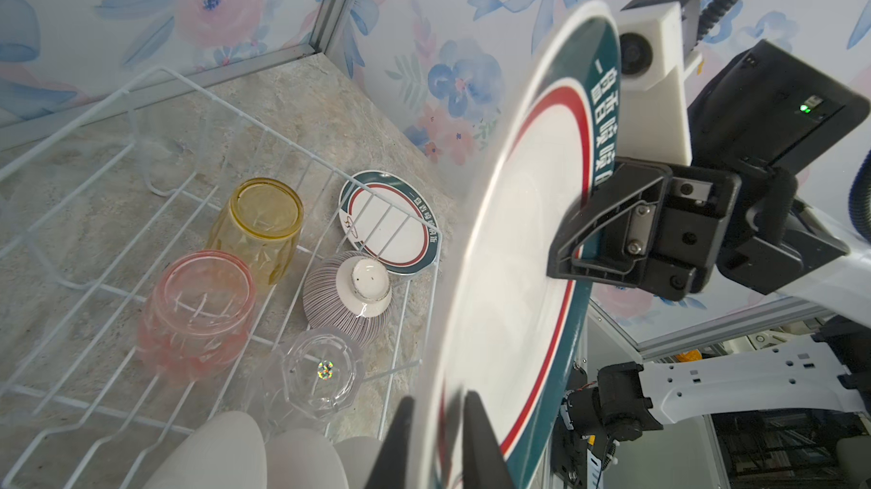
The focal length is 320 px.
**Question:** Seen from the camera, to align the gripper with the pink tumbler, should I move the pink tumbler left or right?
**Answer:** right

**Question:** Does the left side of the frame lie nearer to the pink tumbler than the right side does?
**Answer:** yes

